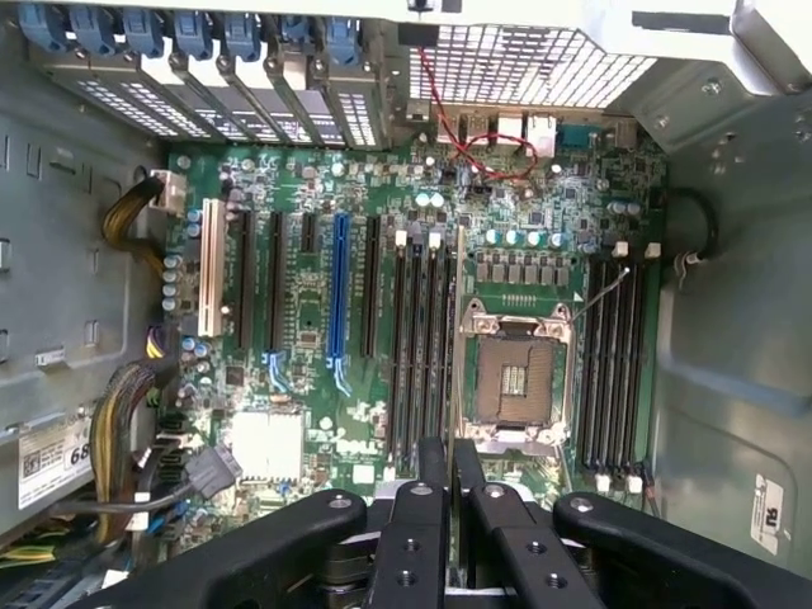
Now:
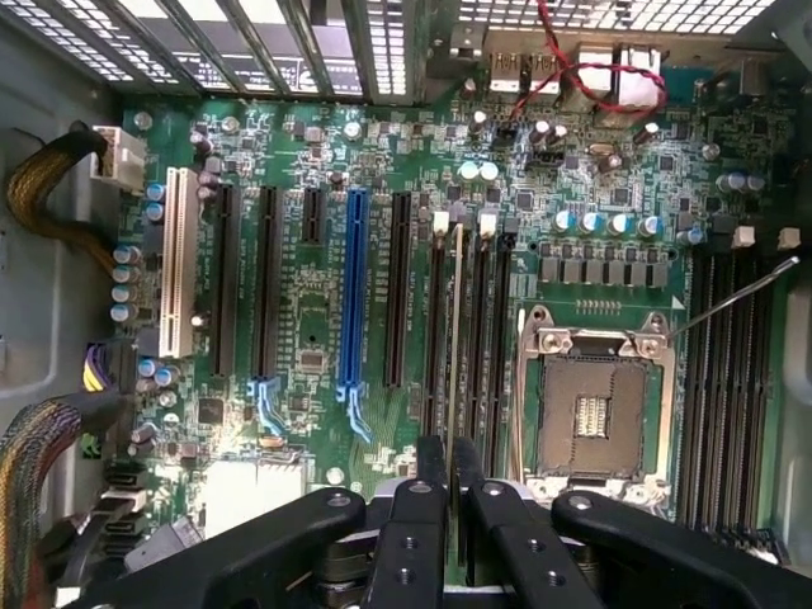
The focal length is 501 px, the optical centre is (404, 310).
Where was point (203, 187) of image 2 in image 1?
[229, 212]
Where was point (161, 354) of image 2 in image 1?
[200, 334]
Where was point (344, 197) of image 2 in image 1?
[332, 219]
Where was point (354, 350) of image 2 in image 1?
[339, 331]
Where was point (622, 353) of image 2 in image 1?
[536, 334]
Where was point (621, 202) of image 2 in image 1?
[536, 222]
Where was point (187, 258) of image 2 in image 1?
[217, 264]
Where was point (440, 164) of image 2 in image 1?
[403, 194]
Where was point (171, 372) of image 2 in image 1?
[206, 347]
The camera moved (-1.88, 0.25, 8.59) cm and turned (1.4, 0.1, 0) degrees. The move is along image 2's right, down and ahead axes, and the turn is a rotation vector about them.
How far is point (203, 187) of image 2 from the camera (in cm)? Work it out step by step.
In image 1: (229, 212)
Lens distortion: small
Corrected for the turn = (229, 212) rotated by (-1.4, -0.1, 0) degrees = (229, 225)
Disparity in y = 225 - 187 = 38 px
Pixels from centre = 225 - 310 = -85 px
Depth = (focal length * move down - pixels from centre * move ahead) / disparity = (501 * 0.25 - (-85) * 8.59) / 38 = (125.25 - (-730.15)) / 38 = 855.4 / 38 = 22.5 cm
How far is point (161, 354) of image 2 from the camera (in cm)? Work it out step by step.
In image 1: (200, 334)
Lens distortion: small
Corrected for the turn = (200, 334) rotated by (-1.4, -0.1, 0) degrees = (199, 346)
Disparity in x = 199 - 161 = 38 px
Pixels from centre = 199 - 404 = -205 px
Depth = (focal length * move right - pixels from centre * move ahead) / disparity = (501 * (-1.88) - (-205) * 8.59) / 38 = (-941.88 - (-1760.95)) / 38 = 819.07 / 38 = 21.6 cm
